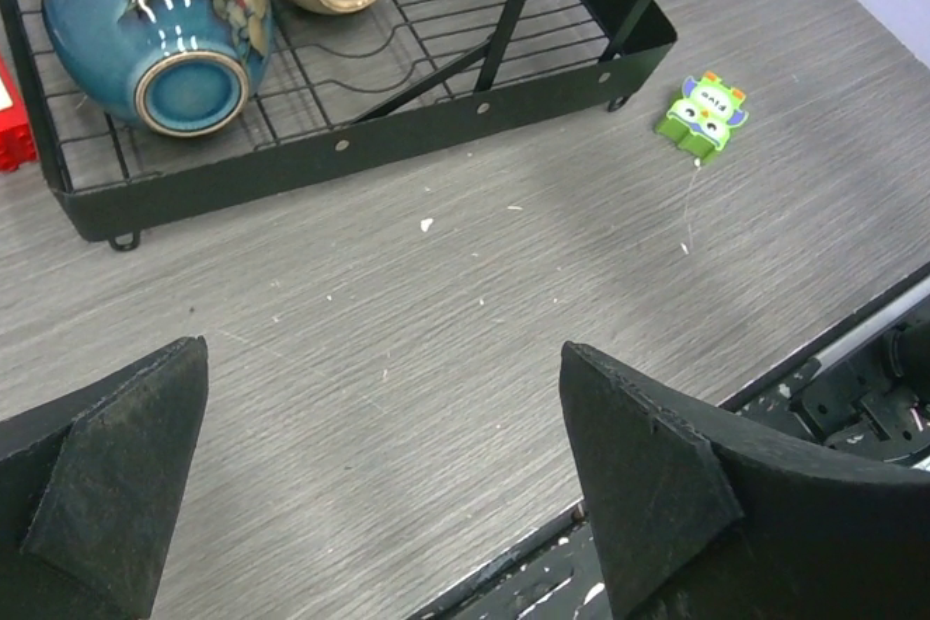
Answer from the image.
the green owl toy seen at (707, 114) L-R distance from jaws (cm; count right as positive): +24.1
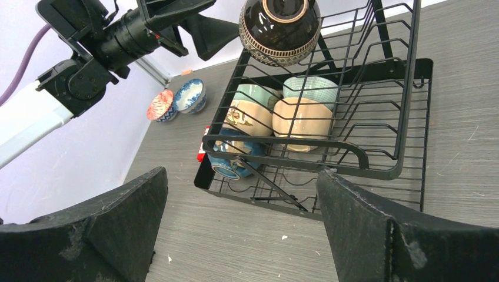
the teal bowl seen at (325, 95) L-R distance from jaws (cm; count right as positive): +14.4
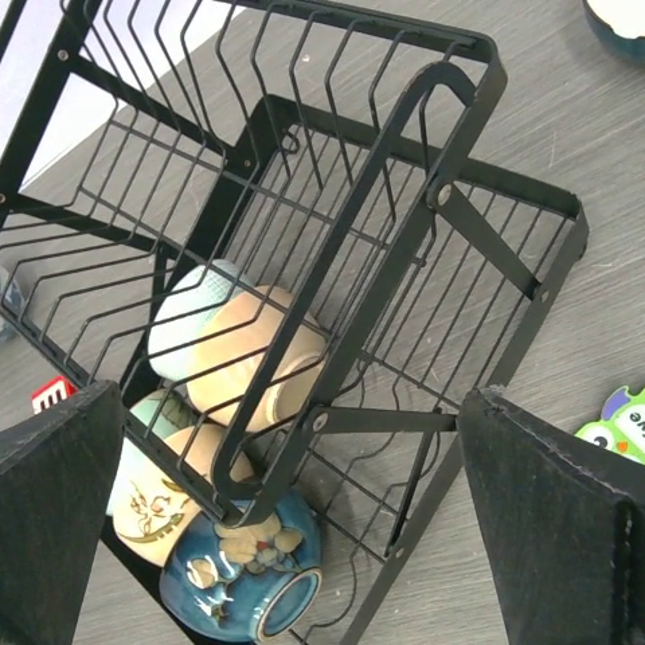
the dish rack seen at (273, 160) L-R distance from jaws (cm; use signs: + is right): -2.2
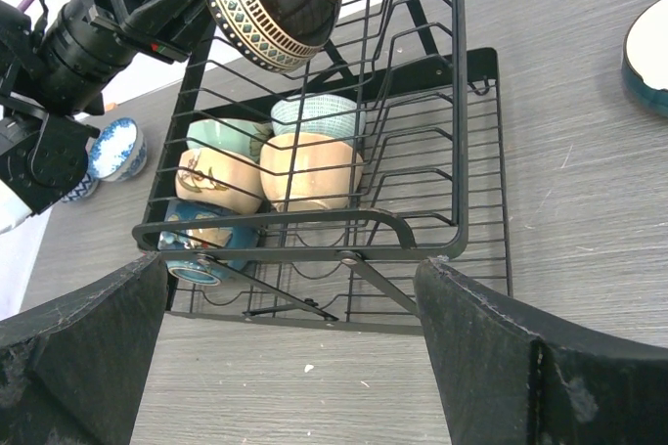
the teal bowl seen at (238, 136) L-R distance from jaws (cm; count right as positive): -6.6
